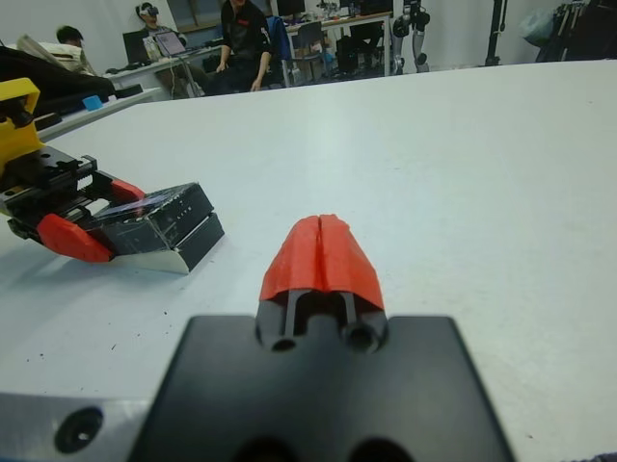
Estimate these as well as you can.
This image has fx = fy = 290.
Tell me the distance between the surface at column 237, row 225 and the surface at column 202, row 210. (Unit: meters) Answer in JSON.
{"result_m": 0.034}

Report the point-to-point distance between the surface at column 471, row 310 and the surface at column 420, row 95. (Unit: meters) Answer in JSON.
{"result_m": 0.483}

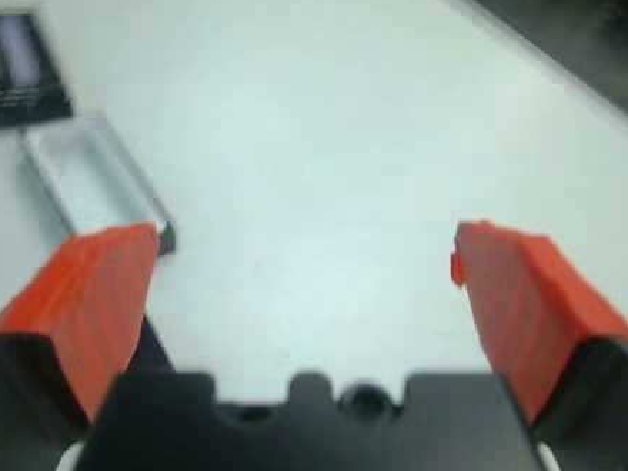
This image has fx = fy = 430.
Tell me the distance between the surface at column 223, row 143 and the surface at column 123, row 72. (Unit: meters) Answer in JSON.
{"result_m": 0.096}

Report the point-to-point distance between the surface at column 290, row 320 and the surface at column 448, row 19. (Unit: meters) Answer in JSON.
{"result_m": 0.459}

